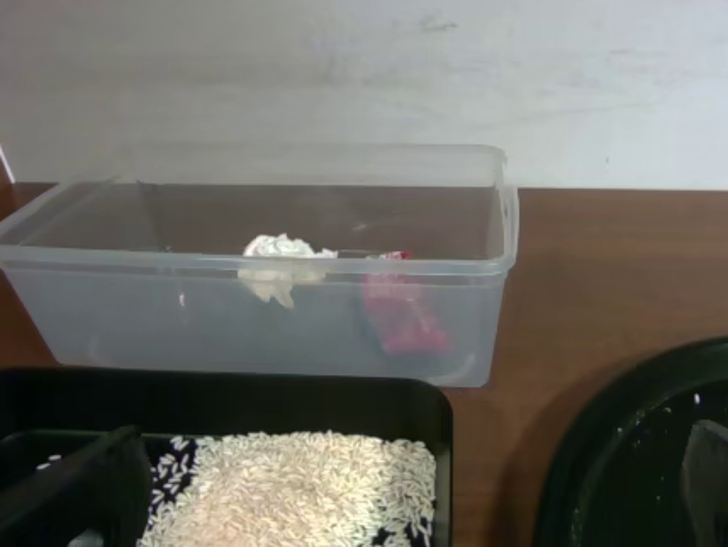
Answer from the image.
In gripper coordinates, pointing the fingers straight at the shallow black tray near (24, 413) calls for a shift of 22.9 cm left and 14.7 cm down.
